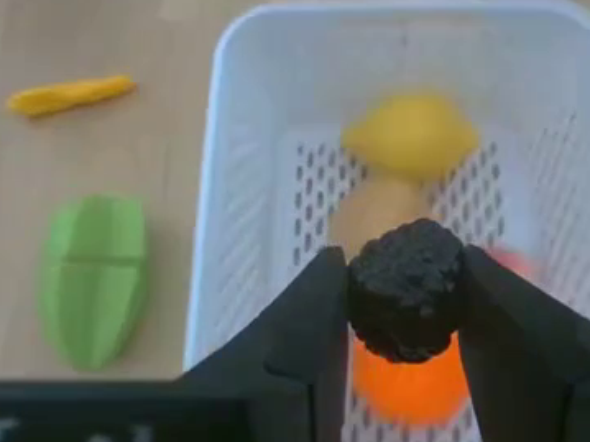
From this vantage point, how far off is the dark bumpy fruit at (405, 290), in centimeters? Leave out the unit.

9.3

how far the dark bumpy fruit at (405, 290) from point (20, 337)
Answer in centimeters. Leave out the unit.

24.0

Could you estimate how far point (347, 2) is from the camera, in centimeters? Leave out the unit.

20.7

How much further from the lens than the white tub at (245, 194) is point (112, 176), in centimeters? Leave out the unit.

6.4

